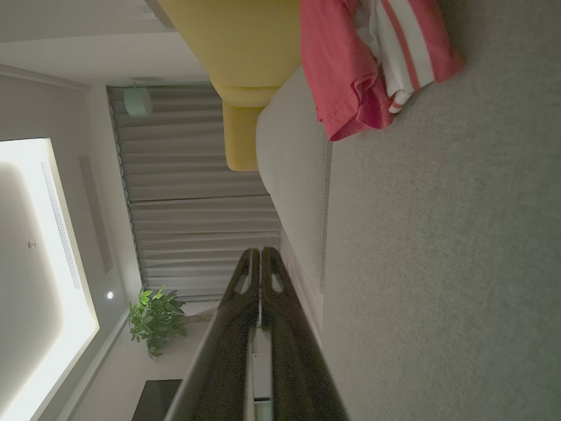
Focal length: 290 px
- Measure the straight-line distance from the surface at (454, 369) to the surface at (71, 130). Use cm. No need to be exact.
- Around 379 centimetres
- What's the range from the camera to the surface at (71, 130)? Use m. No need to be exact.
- Around 2.97 metres
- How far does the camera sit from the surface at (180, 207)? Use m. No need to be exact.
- Around 3.75 metres
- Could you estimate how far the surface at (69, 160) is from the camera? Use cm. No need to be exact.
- Around 292 centimetres
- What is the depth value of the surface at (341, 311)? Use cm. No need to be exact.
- Around 33 centimetres
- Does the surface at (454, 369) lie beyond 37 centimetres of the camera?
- No
